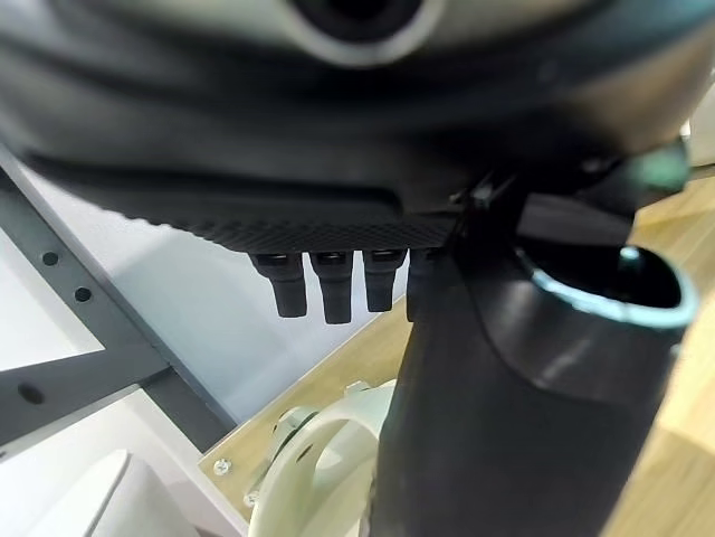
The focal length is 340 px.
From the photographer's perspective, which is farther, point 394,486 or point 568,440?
point 394,486

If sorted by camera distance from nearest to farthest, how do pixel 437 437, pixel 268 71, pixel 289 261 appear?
1. pixel 268 71
2. pixel 437 437
3. pixel 289 261

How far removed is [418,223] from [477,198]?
0.050 feet

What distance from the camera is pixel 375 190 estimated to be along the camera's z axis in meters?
0.065

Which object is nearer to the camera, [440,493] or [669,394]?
[440,493]

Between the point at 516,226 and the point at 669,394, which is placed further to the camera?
the point at 669,394

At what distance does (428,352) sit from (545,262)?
0.028 metres

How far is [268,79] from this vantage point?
46 millimetres

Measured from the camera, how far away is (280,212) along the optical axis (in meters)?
0.070

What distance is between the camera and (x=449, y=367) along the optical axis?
6.4 centimetres

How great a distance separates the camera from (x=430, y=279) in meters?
0.070

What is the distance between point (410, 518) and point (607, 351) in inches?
2.05

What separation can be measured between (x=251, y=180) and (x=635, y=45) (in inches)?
2.47

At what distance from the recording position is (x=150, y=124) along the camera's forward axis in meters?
0.050

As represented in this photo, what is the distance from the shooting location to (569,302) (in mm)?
51

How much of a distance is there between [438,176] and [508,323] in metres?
0.029

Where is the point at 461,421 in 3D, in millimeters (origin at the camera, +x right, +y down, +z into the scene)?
(17, 26, 64)

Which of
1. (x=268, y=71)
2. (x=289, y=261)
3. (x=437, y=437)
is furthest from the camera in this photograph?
(x=289, y=261)

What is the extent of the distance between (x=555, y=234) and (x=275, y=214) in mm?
54

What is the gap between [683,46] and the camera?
4.9 centimetres

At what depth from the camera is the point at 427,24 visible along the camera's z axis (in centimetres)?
4.3

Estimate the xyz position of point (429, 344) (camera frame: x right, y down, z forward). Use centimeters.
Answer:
(1.1, 1.2, 6.8)

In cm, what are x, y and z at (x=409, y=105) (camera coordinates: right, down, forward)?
(0.5, -2.6, 5.0)
